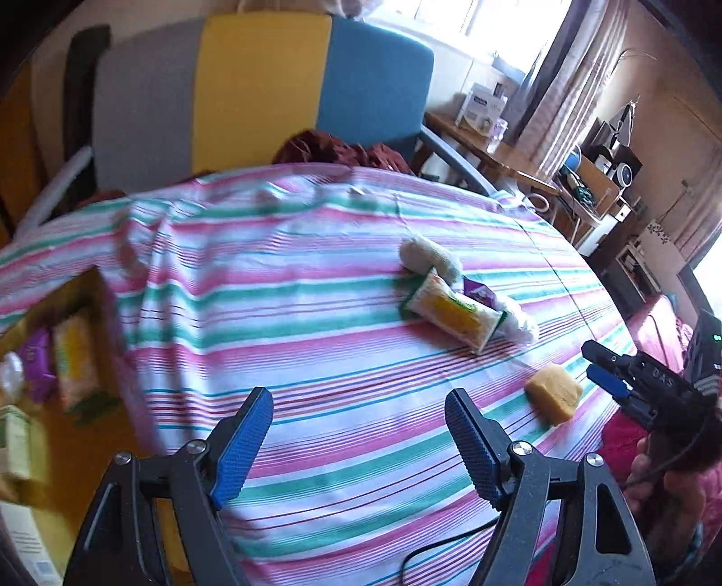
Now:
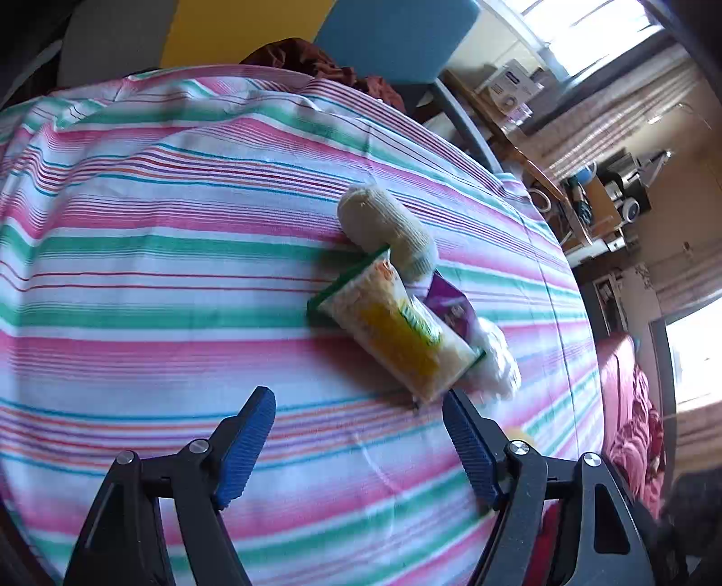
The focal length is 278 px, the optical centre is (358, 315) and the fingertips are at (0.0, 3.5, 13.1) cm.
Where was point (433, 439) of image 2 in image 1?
[491, 374]
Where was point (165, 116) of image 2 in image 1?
[263, 211]
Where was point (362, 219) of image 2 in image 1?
[414, 255]
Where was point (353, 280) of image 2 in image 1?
[420, 288]
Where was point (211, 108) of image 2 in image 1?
[296, 204]
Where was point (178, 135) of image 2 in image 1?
[286, 224]
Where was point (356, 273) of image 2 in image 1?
[420, 284]
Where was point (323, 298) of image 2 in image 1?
[406, 302]
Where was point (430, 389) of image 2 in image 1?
[479, 339]
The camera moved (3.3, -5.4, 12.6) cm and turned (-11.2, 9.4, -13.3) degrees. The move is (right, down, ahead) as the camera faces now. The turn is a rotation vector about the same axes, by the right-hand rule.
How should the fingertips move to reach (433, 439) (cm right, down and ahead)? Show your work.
Same point in image 1: (491, 374)
Lens distortion: significant, but it mostly cancels in the depth
With the camera's turn undone = (491, 374) rotated by (11.2, -9.4, 13.3) degrees = (427, 339)
Parallax in y = 339 - 439 = -100 px
Pixels from centre = 339 - 315 = 24 px
Depth = (focal length · move down - pixels from centre · move ahead) / parallax = (278 · (-5.4) - 24 · 12.6) / (-100) = (-1501.2 - 302.4) / (-100) = -1803.6 / (-100) = 18.0 cm
Right of the camera ≈ 5.4 cm
Down from the camera ≈ 8.9 cm
Offset = (right, down, depth) - fingertips = (5.4, 8.9, 18.0) - (0.0, 3.5, 13.1) = (5.4, 5.4, 4.9) cm
Would closing now pinch that exact spot? no
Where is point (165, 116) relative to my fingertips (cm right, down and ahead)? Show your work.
Same point in image 1: (263, 211)
Lens distortion: too large to triangulate
Depth by eye ≈ 14.1 cm
Right of the camera ≈ -16.0 cm
Down from the camera ≈ -16.5 cm
Offset = (right, down, depth) - fingertips = (-16.0, -16.5, 14.1) - (0.0, 3.5, 13.1) = (-16.0, -20.0, 1.0) cm
Would closing now pinch that exact spot? no
